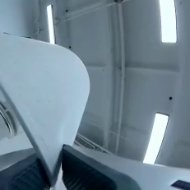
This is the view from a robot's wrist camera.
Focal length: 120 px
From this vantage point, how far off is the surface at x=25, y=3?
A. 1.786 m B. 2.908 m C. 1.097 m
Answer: B.
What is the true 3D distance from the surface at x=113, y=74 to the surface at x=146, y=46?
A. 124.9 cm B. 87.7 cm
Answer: B.
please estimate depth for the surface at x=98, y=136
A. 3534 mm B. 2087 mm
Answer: A.
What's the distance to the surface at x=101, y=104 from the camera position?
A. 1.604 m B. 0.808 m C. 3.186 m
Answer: C.
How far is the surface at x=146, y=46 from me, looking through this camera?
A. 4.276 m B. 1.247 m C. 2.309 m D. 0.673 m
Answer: C.
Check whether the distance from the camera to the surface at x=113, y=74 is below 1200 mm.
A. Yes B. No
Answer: B.
